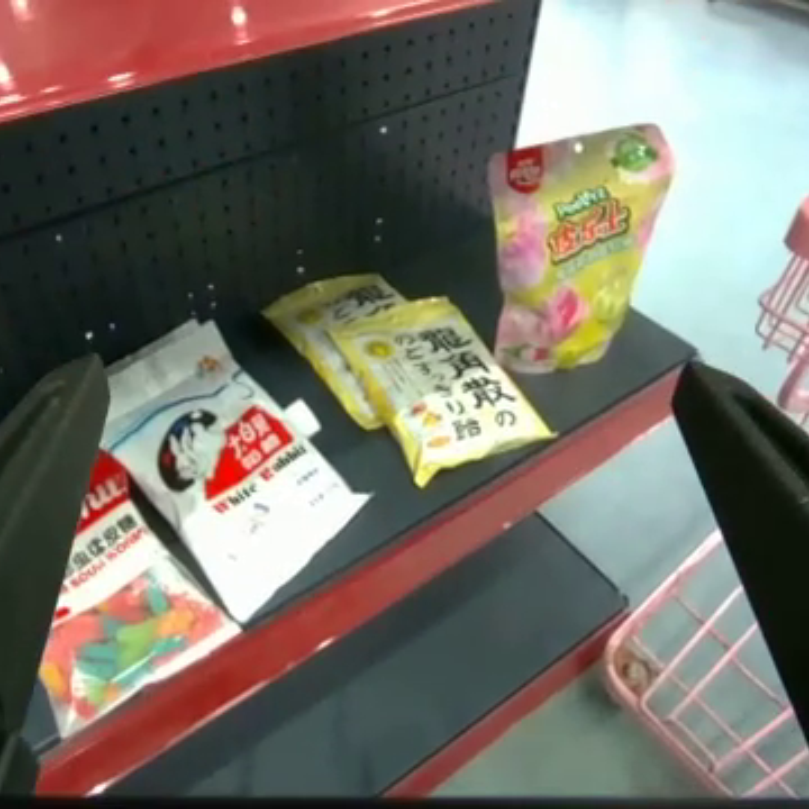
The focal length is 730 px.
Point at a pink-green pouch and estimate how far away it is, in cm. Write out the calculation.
Position in the image: (585, 225)
Opposite edges: (579, 135), (588, 362)
Size in pixels = sqrt((588 - 579)^2 + (362 - 135)^2) = 227 px
Physical size: about 19.4 cm
Distance = focal length * physical size / size in pixels = 730 * 19.4 / 227 = 62.4 cm
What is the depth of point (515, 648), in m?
0.84
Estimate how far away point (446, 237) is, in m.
0.79
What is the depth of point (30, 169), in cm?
50.6
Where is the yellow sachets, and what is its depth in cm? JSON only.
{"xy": [443, 385], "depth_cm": 60.9}
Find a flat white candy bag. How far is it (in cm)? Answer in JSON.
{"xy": [230, 459], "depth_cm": 53.4}
